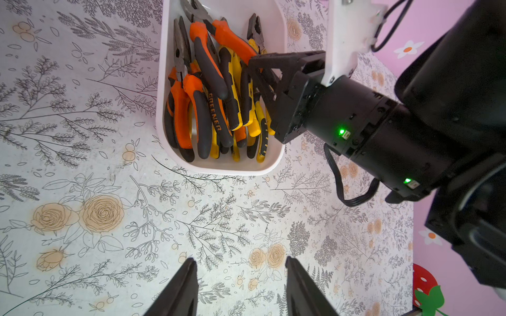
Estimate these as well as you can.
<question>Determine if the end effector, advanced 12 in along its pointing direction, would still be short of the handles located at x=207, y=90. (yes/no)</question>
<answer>No</answer>
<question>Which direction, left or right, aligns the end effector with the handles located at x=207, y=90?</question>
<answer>Looks like left.</answer>
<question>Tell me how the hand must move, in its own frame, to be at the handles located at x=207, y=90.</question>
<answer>You'd move 1.9 in to the left, 2.6 in up and 6.6 in forward.</answer>
